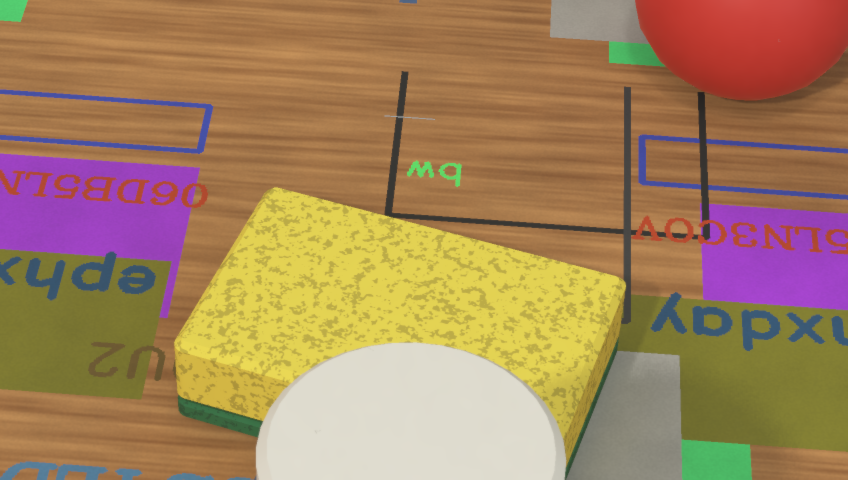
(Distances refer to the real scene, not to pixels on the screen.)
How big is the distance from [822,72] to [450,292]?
0.154 meters

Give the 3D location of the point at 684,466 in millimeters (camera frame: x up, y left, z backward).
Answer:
(-59, -67, -569)

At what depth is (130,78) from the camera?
2.221ft

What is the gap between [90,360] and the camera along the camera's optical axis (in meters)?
0.590

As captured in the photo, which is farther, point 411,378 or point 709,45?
point 709,45

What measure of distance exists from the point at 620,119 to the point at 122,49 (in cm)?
15.7

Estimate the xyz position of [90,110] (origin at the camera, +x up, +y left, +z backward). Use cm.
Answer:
(3.9, 10.1, -66.5)

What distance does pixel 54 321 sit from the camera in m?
0.600

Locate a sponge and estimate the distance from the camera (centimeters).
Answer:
(384, 291), 57.4 centimeters

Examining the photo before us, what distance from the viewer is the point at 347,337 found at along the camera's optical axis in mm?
561

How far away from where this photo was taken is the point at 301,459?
15.50 inches

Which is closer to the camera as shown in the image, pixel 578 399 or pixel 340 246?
pixel 578 399

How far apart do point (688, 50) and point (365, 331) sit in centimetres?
15.0

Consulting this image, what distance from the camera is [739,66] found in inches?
25.42

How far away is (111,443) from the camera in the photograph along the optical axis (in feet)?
1.865

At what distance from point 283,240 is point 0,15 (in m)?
0.164

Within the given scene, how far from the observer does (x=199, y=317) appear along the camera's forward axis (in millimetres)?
564

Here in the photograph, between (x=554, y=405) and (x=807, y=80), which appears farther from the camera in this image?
(x=807, y=80)
